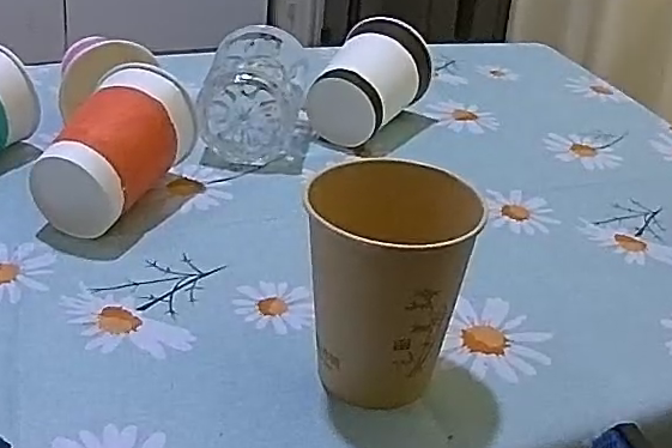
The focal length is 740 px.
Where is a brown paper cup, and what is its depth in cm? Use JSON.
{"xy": [393, 279], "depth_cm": 26.0}
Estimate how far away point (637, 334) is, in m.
0.354
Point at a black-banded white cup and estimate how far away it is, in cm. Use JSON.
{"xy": [371, 82], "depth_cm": 49.5}
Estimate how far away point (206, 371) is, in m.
0.317
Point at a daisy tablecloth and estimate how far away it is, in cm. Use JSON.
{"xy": [16, 391], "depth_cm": 29.5}
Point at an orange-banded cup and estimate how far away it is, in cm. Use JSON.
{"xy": [117, 165], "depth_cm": 38.1}
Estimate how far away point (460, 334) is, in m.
0.349
